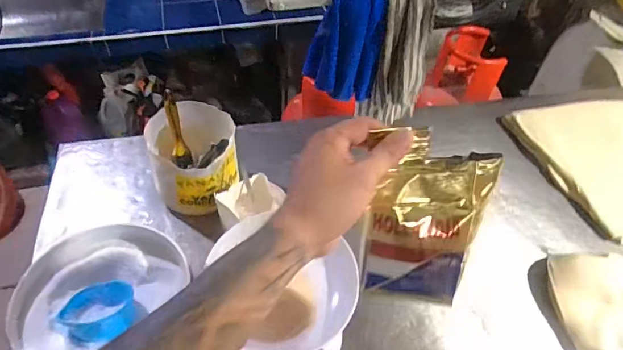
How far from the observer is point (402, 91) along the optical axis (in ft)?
2.071

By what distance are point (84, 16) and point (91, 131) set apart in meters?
0.449

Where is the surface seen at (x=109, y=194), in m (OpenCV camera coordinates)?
(-0.387, 0.038, 0.822)

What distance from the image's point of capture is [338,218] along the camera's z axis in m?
0.332

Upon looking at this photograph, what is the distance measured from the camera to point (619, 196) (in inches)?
33.37

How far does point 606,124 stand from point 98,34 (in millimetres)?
1422

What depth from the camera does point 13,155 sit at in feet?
5.475

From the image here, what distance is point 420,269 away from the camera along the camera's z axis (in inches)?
15.57

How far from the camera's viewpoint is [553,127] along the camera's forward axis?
0.909 metres

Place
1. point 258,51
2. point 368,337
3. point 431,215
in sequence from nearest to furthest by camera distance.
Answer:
1. point 431,215
2. point 368,337
3. point 258,51

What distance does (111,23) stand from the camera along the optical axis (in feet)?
4.737

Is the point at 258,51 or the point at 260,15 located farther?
the point at 258,51

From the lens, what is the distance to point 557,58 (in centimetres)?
150.8

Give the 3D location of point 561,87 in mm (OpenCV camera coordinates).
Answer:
(855, -300, 1465)

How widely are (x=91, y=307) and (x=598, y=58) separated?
4.946 feet

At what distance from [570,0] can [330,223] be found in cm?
173.6

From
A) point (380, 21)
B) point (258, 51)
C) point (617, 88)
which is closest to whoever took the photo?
point (380, 21)

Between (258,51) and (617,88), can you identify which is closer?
(617,88)

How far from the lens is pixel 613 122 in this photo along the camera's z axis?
2.875 ft

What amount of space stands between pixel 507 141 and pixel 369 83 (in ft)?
1.610

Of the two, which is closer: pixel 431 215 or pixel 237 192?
pixel 431 215

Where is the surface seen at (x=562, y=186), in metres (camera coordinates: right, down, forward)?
(0.514, 0.023, 0.878)

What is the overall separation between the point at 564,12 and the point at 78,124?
6.445 ft
